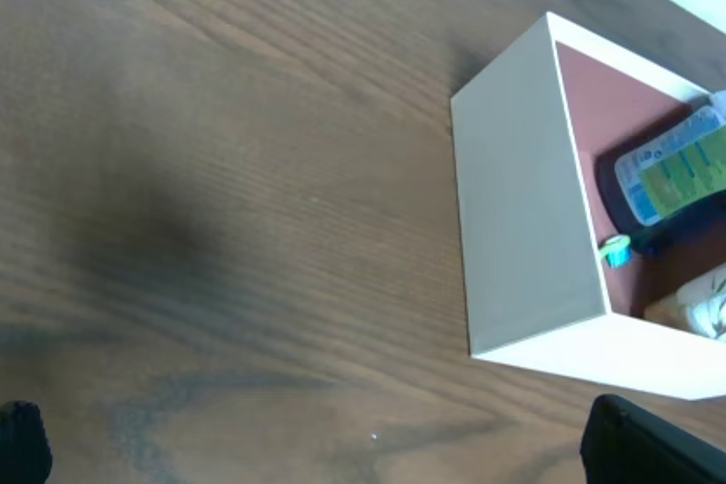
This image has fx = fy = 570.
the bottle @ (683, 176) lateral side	right
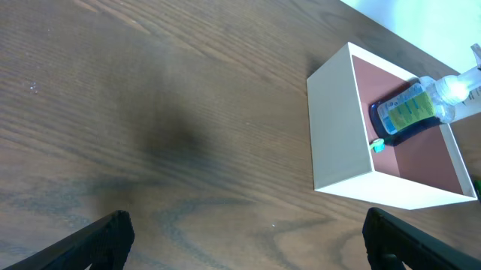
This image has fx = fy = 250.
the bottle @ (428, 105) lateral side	right
